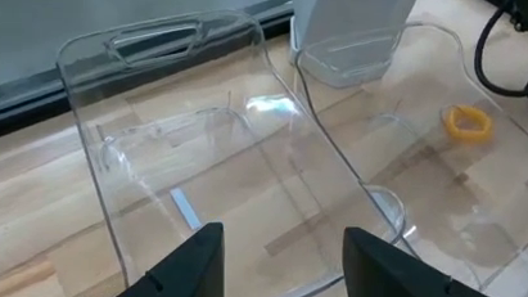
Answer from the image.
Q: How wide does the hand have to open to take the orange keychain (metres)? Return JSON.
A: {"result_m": 0.054}
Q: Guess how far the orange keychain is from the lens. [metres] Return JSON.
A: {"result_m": 0.470}
